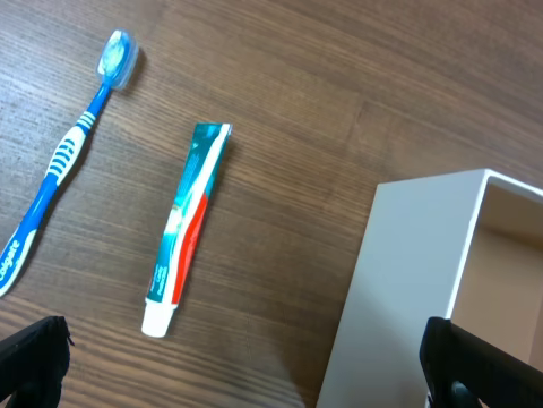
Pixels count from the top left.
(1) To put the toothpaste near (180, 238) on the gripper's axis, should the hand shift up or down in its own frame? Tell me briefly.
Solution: The gripper should go down.
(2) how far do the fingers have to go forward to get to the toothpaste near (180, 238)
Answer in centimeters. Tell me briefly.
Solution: Something like 12.9 cm.
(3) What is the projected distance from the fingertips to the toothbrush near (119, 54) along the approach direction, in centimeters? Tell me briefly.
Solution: 17.4 cm along the approach axis.
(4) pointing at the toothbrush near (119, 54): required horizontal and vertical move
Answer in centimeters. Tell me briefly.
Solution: Roughly 7.9 cm to the left and 5.6 cm up.
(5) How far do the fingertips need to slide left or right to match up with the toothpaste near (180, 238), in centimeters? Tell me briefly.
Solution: Approximately 4.2 cm to the left.
